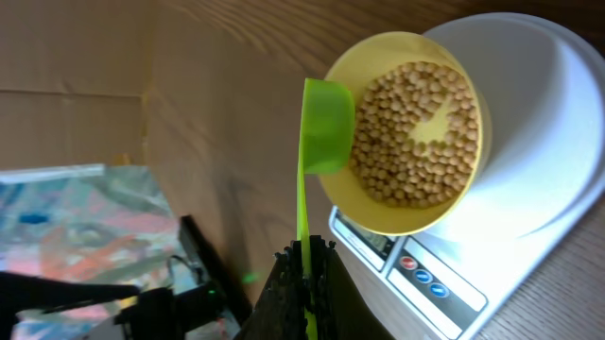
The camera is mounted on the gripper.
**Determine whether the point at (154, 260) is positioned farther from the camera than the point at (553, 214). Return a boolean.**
true

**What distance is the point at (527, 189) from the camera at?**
about 16.6 cm

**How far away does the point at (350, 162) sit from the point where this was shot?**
about 23.5 cm

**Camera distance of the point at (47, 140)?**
about 75.6 cm

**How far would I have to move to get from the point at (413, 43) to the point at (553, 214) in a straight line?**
about 11.9 cm

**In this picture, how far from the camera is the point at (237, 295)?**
about 51.9 cm

